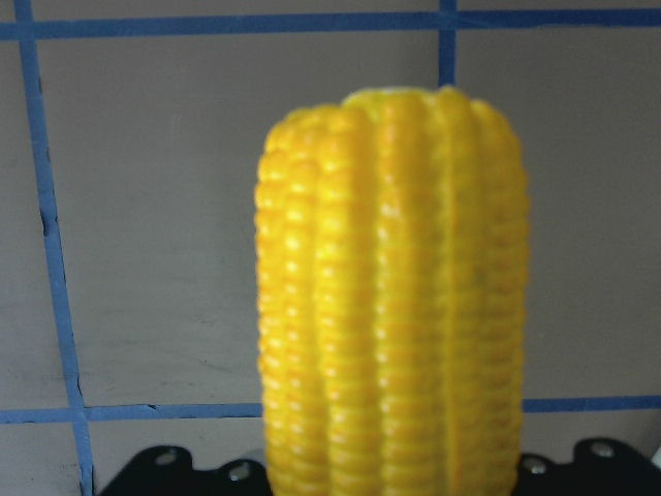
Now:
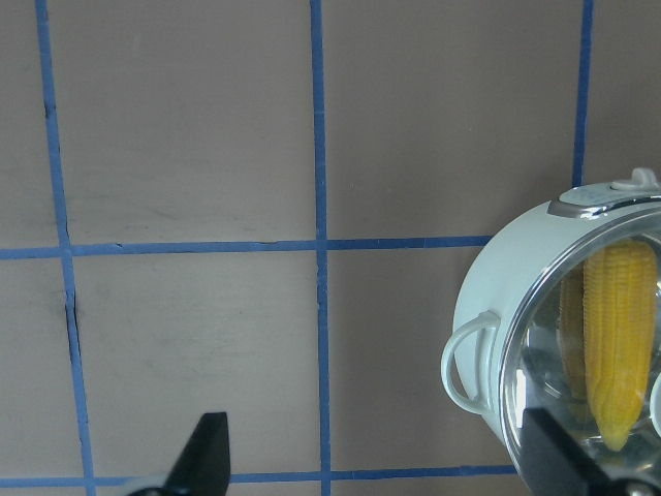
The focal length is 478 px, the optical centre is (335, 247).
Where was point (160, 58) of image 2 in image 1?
[211, 149]
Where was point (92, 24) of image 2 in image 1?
[108, 99]
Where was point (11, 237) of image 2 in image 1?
[2, 395]
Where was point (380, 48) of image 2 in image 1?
[542, 132]
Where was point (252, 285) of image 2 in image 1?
hidden
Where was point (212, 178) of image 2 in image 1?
hidden
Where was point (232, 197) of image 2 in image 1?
hidden
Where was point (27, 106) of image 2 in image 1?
[16, 219]
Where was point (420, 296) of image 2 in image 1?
hidden
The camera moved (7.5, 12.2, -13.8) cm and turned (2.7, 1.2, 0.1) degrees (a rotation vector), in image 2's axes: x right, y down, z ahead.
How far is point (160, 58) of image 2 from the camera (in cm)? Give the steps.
Match in image 1: (211, 149)
Lens distortion: small
With the camera's turn undone = (211, 149) rotated by (-2.7, -1.2, -0.1) degrees = (201, 172)
Parallax in y = 172 - 58 = 114 px
Pixels from centre = 172 - 247 = -75 px
Depth = (focal length * move down - pixels from centre * move ahead) / parallax = (478 * 12.2 - (-75) * (-13.8)) / 114 = (5831.6 - 1035) / 114 = 4796.6 / 114 = 42.1 cm
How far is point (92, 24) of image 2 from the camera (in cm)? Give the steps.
Match in image 1: (108, 99)
Lens distortion: small
With the camera's turn undone = (108, 99) rotated by (-2.7, -1.2, -0.1) degrees = (99, 122)
Parallax in y = 122 - 24 = 98 px
Pixels from centre = 122 - 247 = -125 px
Depth = (focal length * move down - pixels from centre * move ahead) / parallax = (478 * 12.2 - (-125) * (-13.8)) / 98 = (5831.6 - 1725) / 98 = 4106.6 / 98 = 41.9 cm
